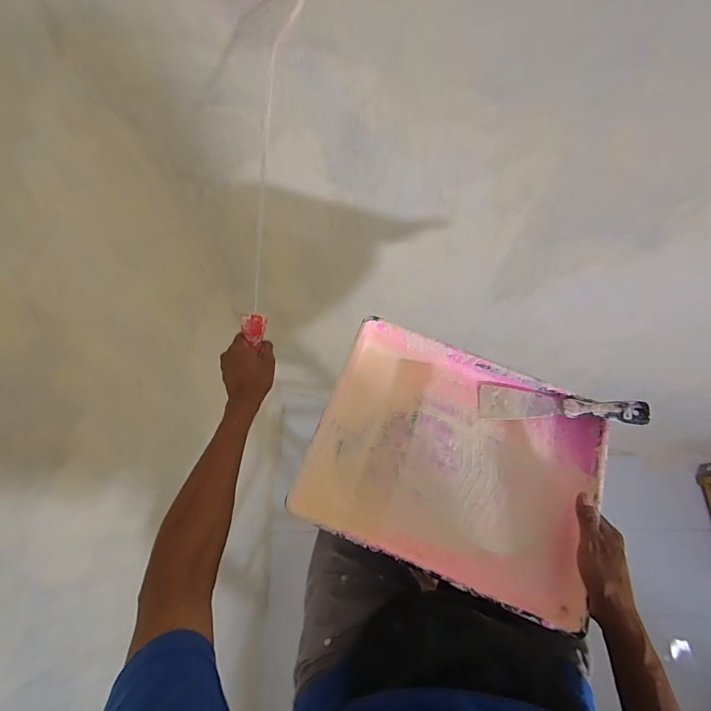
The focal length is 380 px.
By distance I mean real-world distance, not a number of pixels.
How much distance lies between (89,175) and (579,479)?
92.8 centimetres

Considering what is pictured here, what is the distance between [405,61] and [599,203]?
46.2 centimetres

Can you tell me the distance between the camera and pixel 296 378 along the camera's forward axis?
210.0cm

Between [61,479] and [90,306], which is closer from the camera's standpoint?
[61,479]

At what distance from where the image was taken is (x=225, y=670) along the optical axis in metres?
1.496

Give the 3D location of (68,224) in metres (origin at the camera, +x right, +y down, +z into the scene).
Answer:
(-0.484, -0.221, 0.649)

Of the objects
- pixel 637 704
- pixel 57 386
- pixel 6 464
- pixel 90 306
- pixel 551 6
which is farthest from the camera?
pixel 90 306

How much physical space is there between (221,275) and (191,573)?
98.5cm

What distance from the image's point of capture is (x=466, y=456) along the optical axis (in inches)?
20.32

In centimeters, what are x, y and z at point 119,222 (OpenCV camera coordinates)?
(-47.5, -26.8, 77.4)

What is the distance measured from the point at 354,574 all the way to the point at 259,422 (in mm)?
1475

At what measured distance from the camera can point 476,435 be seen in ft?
1.731

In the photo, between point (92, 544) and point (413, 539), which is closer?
point (413, 539)

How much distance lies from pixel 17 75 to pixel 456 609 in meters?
0.895

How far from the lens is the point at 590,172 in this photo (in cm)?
73.3

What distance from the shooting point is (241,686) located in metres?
1.571

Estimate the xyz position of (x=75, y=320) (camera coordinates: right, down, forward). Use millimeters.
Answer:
(-493, -62, 677)

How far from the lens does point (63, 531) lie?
0.647 meters

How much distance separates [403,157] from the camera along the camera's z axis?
0.733 metres

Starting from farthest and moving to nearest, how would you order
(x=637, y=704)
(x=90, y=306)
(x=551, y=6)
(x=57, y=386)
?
(x=90, y=306) → (x=57, y=386) → (x=551, y=6) → (x=637, y=704)

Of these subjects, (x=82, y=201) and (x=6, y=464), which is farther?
(x=82, y=201)

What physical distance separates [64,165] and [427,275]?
79.7cm

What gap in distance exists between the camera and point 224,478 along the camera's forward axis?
43.5 cm
